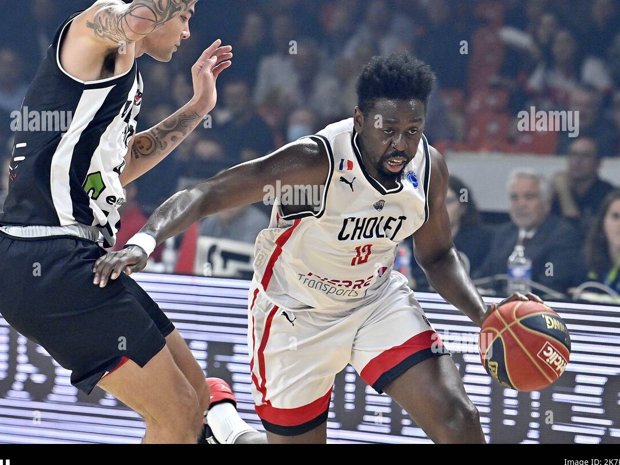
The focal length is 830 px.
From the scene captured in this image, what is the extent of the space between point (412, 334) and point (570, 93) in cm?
406

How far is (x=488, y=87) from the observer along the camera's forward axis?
6.57m

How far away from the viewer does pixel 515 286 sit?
15.0ft

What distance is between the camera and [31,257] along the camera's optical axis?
2.51 meters

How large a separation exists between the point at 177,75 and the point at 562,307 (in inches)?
167

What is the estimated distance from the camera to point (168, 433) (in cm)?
263

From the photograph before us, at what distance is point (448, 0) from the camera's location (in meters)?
6.99

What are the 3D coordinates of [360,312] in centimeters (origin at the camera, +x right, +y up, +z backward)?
(18, -29, -304)

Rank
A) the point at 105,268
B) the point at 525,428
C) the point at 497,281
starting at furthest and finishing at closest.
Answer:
the point at 497,281 → the point at 525,428 → the point at 105,268

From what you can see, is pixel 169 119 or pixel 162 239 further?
pixel 169 119

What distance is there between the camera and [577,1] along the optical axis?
264 inches

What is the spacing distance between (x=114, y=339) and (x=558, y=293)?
294 cm

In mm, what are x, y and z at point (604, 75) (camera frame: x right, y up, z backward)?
(2285, 1218, -6454)

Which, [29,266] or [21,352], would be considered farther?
[21,352]

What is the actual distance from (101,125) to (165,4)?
1.41ft

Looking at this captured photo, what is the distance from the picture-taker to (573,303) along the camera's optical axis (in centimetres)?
354

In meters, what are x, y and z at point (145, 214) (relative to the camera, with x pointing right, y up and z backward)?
(-1.12, 0.12, -5.61)

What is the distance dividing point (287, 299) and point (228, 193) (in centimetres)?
53

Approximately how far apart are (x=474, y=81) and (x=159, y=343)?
4730 millimetres

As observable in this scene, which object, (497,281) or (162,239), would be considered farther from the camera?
(497,281)

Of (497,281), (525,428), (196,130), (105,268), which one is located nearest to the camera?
(105,268)

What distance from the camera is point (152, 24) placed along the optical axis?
7.84ft
